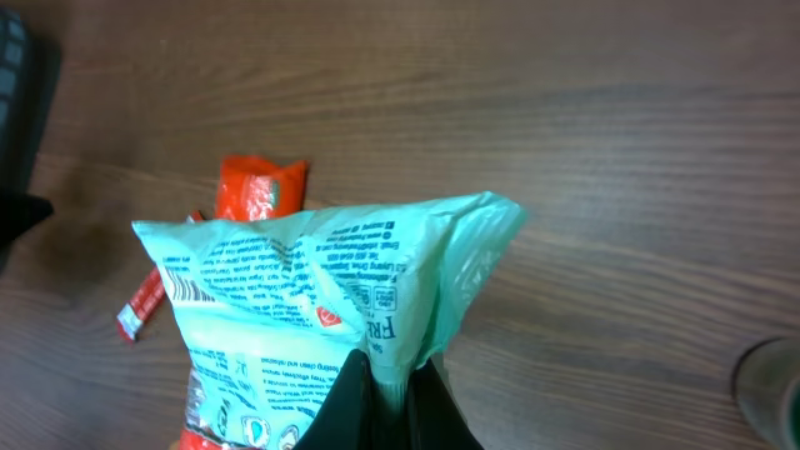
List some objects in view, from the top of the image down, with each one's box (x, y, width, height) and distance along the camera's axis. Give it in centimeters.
- orange snack packet: [215, 155, 93, 66], 34.7 cm
- red and clear packet: [116, 210, 89, 134], 40.9 cm

